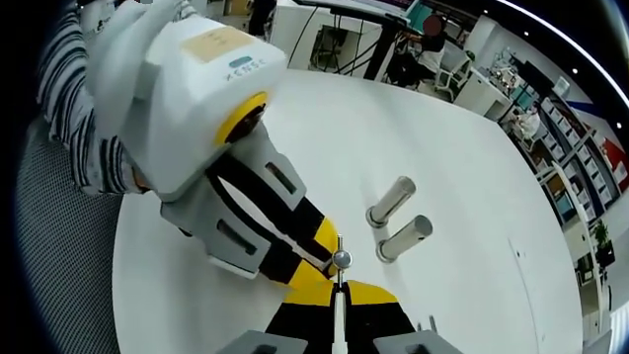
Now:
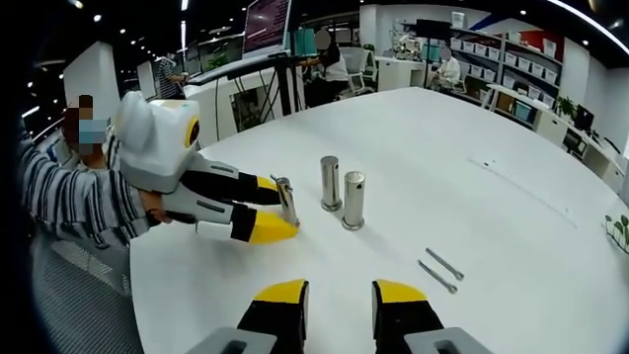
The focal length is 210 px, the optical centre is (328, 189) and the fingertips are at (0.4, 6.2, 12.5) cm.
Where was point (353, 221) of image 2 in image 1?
[390, 254]
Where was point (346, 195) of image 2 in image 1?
[402, 234]
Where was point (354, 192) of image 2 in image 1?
[412, 239]
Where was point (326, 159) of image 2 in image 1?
[405, 183]
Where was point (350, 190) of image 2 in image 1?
[410, 235]
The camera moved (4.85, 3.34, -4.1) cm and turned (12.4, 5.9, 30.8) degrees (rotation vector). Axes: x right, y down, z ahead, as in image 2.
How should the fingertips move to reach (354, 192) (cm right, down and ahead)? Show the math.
Match in image 1: (412, 239)
Lens distortion: too large to triangulate
Depth ≈ 19.9 cm
Right of the camera = (x - centre x) · depth / focal length = (354 - 328) · 19.9 / 210 = 2.5 cm
Down from the camera = (y - centre y) · depth / focal length = (192 - 189) · 19.9 / 210 = 0.3 cm
From the fingertips = (right, down, depth) - fingertips = (2.5, 0.3, 19.9) - (0.4, 6.2, 12.5) = (2.1, -5.9, 7.4) cm
Is that point where the fingertips would close? no
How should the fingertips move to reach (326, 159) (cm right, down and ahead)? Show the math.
Match in image 1: (405, 183)
Lens distortion: small
Without the rotation = (405, 183) rotated by (-12.4, -5.9, -30.8) degrees = (380, 194)
Disparity in x = 380 - 326 = 54 px
Pixels from centre = 380 - 328 = 52 px
Depth = (focal length · move right - pixels from centre · move ahead) / disparity = (210 · 4.85 - 52 · (-4.1)) / 54 = (1018.5 - (-213.2)) / 54 = 1231.7 / 54 = 22.8 cm
Right of the camera = (x - centre x) · depth / focal length = (326 - 328) · 22.8 / 210 = -0.2 cm
Down from the camera = (y - centre y) · depth / focal length = (159 - 189) · 22.8 / 210 = -3.3 cm
From the fingertips = (right, down, depth) - fingertips = (-0.2, -3.3, 22.8) - (0.4, 6.2, 12.5) = (-0.6, -9.5, 10.3) cm
Is that point where the fingertips would close? no
